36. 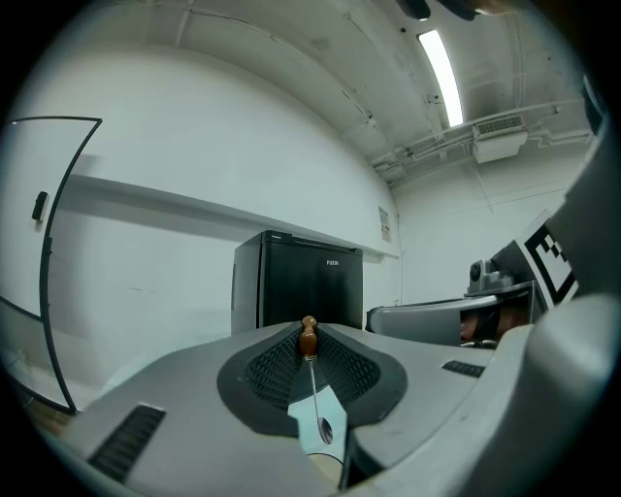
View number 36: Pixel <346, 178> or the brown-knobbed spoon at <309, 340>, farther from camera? Pixel <346, 178>.
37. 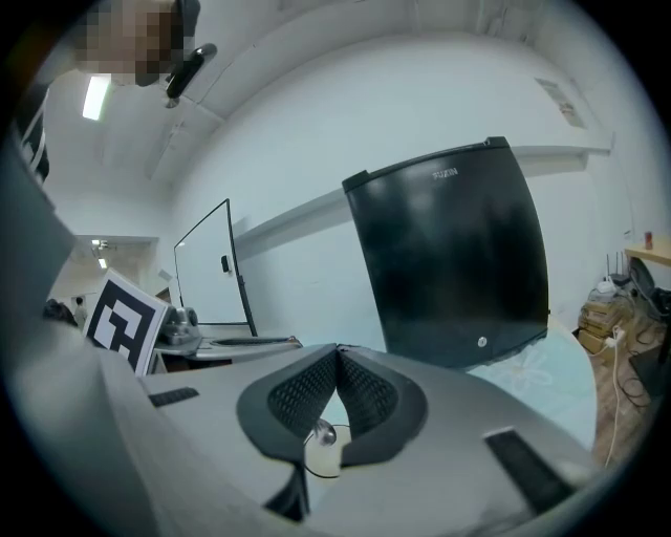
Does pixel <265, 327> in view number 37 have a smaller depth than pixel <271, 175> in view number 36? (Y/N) N.
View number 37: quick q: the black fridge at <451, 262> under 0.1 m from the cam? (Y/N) N.
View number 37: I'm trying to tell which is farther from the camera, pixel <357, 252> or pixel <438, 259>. Pixel <357, 252>.
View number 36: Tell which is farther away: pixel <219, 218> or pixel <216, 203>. Pixel <219, 218>.
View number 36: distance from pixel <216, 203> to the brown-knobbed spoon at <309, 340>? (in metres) 0.823 m.
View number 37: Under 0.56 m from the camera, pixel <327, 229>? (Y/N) N.
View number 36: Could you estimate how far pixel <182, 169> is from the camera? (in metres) 0.563 m.
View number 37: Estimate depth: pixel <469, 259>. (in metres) 0.243 m.
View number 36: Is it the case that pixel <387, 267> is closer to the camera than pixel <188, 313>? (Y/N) N.
